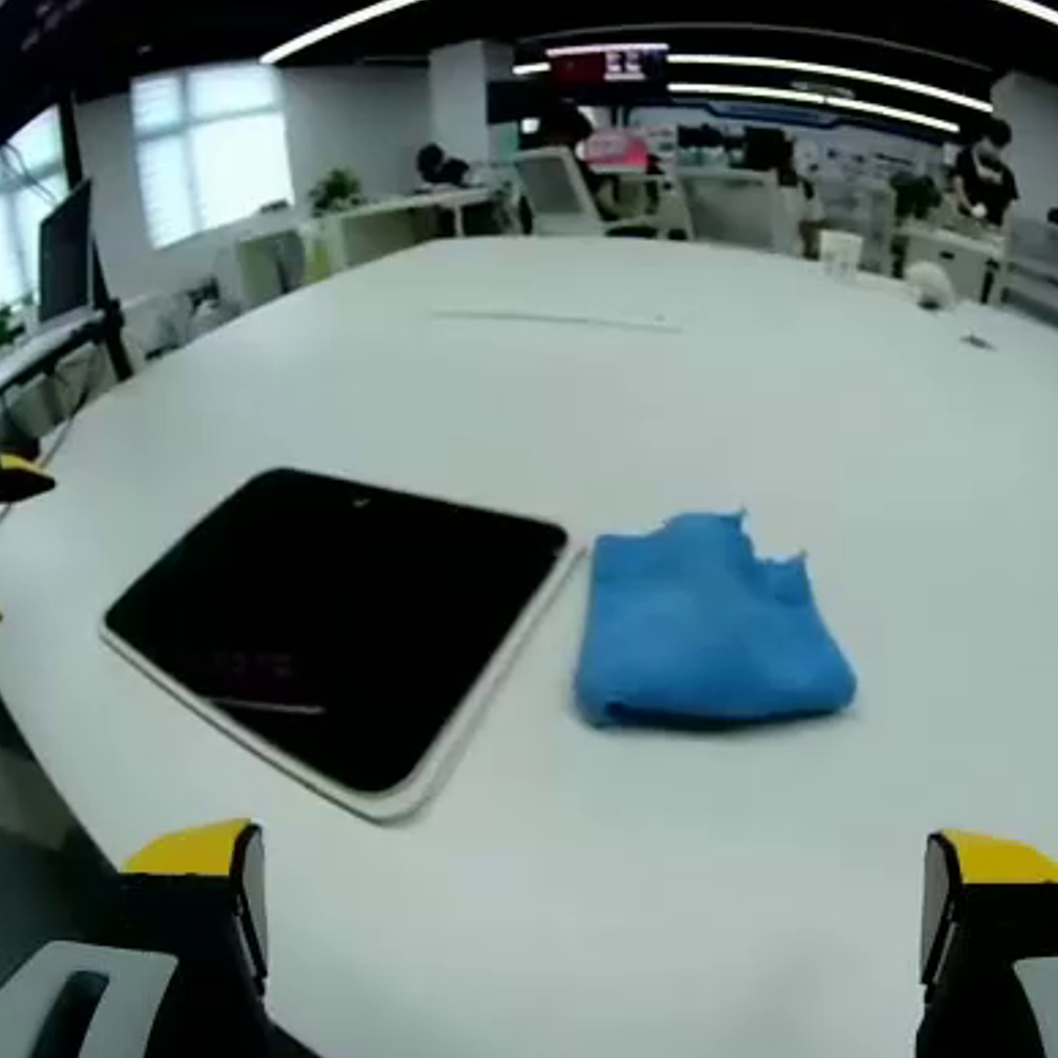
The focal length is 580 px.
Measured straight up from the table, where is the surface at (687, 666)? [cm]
About 2.2 cm.

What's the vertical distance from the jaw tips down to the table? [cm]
About 4.9 cm.

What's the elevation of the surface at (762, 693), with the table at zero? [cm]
About 1.8 cm.

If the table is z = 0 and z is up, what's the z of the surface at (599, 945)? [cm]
About 0.0 cm.

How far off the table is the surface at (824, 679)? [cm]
About 1.9 cm.

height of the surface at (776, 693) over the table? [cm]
About 1.8 cm.

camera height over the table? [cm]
About 17.6 cm.

